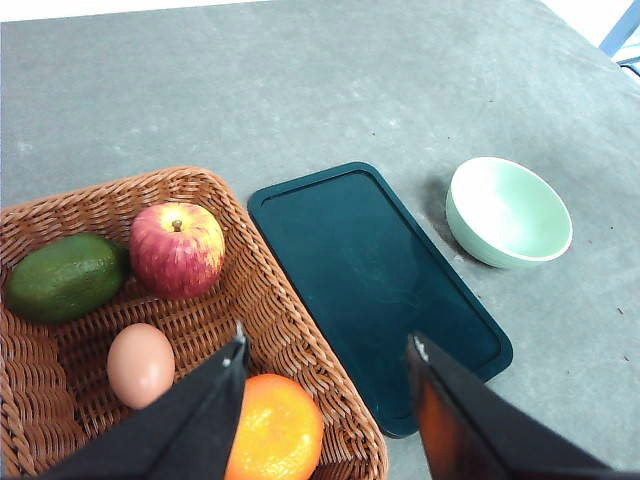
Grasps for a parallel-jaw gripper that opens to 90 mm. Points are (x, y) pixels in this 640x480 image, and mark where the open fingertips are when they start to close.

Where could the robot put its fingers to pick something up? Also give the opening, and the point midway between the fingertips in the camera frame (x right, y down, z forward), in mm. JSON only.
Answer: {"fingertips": [[448, 171], [477, 192]], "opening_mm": 43, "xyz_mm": [159, -70, 557]}

